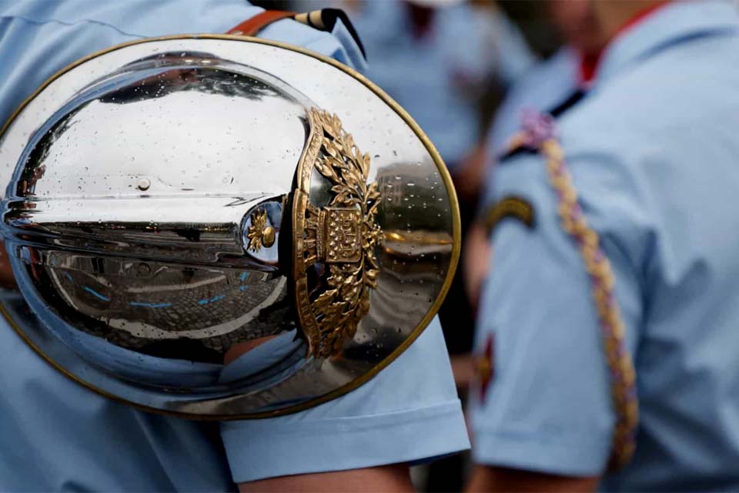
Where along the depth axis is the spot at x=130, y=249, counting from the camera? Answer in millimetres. ~898 mm
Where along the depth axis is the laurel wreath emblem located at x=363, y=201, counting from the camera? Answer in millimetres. ~929 mm
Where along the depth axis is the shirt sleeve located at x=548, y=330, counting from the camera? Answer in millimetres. ~1305 mm
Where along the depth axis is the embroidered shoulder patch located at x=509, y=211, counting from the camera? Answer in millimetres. ~1359 mm
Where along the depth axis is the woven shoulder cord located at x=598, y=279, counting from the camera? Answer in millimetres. ~1282 mm
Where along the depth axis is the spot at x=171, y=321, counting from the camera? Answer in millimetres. ~913 mm
